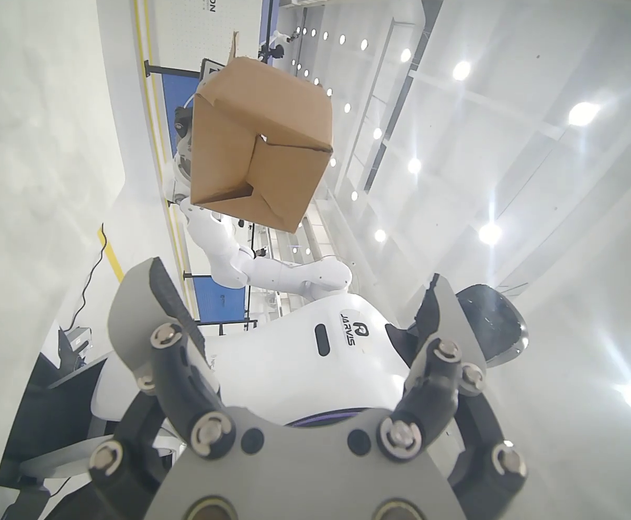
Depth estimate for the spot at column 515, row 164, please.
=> It's about 353.2 centimetres away.
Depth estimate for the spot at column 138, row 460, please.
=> It's about 6.3 centimetres away.
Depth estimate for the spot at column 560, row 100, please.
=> It's about 298.3 centimetres away.
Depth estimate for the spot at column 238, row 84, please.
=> It's about 13.6 centimetres away.
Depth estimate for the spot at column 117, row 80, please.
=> It's about 175.8 centimetres away.
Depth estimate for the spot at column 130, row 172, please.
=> It's about 207.0 centimetres away.
